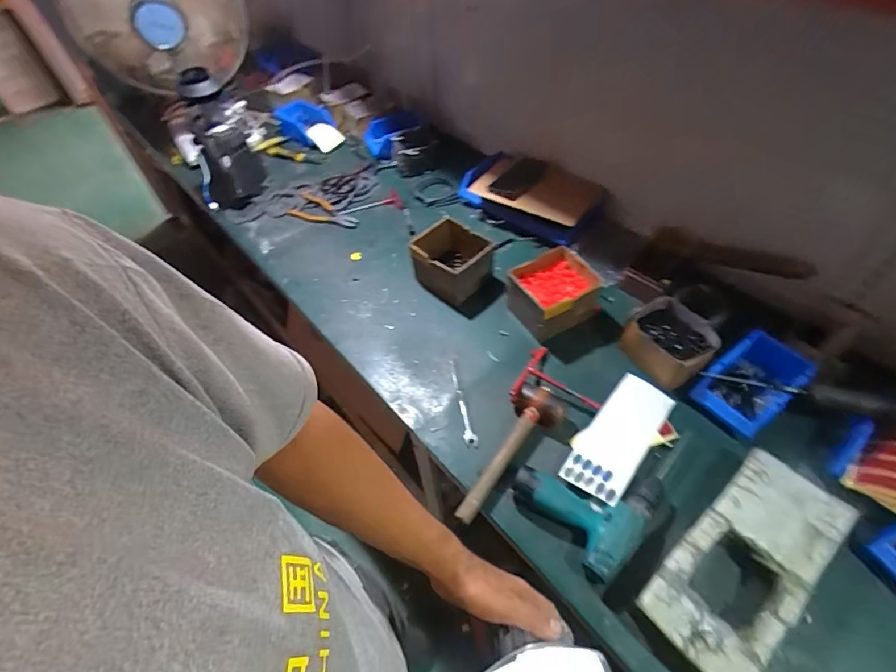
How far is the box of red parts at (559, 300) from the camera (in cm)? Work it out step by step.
Edges: (513, 313), (594, 271)
True span ≈ 19.3 cm
Apparent span = √((594 − 513)² + (313 − 271)²) = 91 px
Focal length ≈ 450 px
Distance = focal length × true span ÷ apparent span = 450 × 19.3 ÷ 91 = 95.4 cm
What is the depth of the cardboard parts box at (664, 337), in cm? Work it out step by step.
Edges: (634, 310), (701, 370)
True span ≈ 17.3 cm
Apparent span = √((701 − 634)² + (370 − 310)²) = 90 px
Distance = focal length × true span ÷ apparent span = 450 × 17.3 ÷ 90 = 86.5 cm
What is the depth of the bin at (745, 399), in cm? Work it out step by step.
Edges: (715, 419), (789, 346)
True span ≈ 18.6 cm
Apparent span = √((789 − 715)² + (419 − 346)²) = 104 px
Distance = focal length × true span ÷ apparent span = 450 × 18.6 ÷ 104 = 80.5 cm
